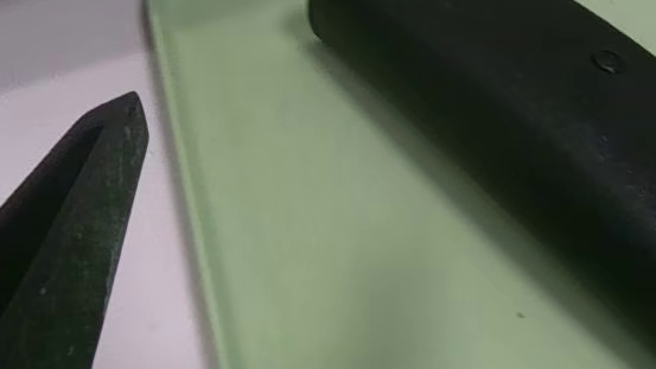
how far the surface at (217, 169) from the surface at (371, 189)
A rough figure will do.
5 cm.
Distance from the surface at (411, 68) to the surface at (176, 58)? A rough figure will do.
9 cm.
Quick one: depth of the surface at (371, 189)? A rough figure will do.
25 cm.
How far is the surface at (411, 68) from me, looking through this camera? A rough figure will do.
23 cm.
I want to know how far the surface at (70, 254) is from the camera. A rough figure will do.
9 cm.
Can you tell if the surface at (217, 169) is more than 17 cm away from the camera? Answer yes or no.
Yes.
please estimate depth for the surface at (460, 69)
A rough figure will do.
22 cm.
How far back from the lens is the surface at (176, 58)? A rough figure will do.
28 cm.
